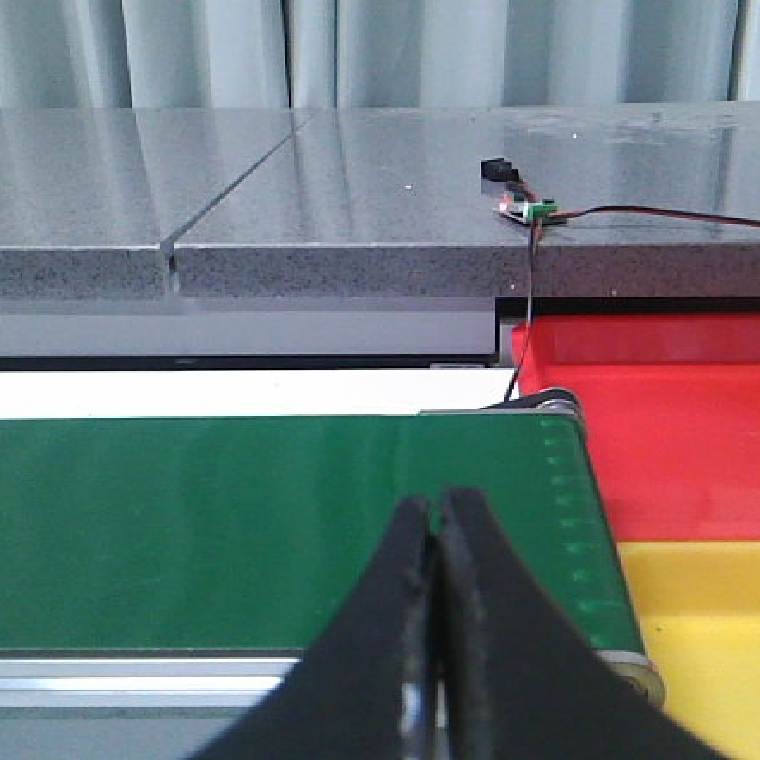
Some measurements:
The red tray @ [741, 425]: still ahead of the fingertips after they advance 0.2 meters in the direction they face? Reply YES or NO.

YES

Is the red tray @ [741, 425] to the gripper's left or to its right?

Right

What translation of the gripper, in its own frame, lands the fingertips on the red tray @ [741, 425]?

Right by 0.185 meters, then down by 0.168 meters, then forward by 0.370 meters

